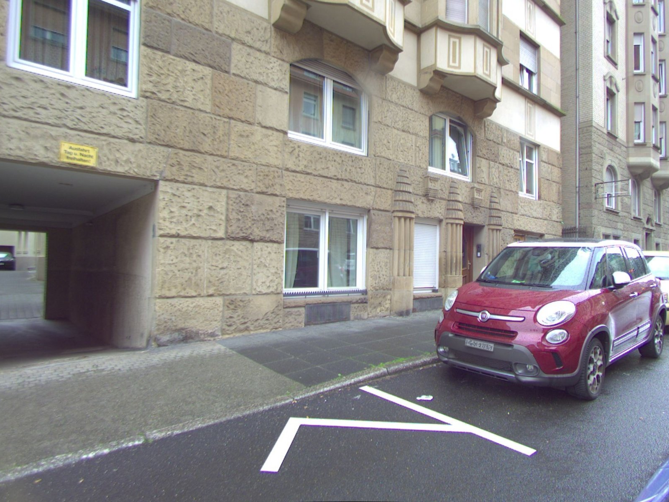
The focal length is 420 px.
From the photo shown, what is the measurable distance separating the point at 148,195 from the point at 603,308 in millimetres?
6243

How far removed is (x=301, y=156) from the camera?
24.3 feet

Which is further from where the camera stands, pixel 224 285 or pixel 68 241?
pixel 68 241

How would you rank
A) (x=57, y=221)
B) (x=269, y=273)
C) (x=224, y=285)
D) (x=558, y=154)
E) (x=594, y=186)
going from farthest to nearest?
(x=594, y=186)
(x=558, y=154)
(x=57, y=221)
(x=269, y=273)
(x=224, y=285)

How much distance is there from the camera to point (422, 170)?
31.0 ft

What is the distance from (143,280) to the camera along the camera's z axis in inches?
254

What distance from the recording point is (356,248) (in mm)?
8466

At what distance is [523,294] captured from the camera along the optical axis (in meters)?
4.36

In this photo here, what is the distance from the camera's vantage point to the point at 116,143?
5.60 metres

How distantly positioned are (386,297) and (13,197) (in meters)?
7.64

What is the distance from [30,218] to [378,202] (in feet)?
34.2

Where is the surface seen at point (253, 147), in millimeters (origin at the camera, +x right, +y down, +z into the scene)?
(-1326, -1642, 6853)

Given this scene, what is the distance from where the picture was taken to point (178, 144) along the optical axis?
241 inches

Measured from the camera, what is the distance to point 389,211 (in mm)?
8801

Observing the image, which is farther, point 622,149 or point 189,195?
point 622,149

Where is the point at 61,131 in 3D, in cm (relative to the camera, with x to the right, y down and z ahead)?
(-335, -141, 525)

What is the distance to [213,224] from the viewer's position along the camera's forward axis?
6432 millimetres

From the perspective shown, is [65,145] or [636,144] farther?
[636,144]

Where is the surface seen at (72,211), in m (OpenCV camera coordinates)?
(-6.10, -0.90, 9.96)

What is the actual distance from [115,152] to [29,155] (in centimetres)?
92

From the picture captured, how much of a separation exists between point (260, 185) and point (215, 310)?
2.05 m

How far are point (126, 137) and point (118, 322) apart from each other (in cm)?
350

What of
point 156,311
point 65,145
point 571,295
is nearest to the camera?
point 571,295
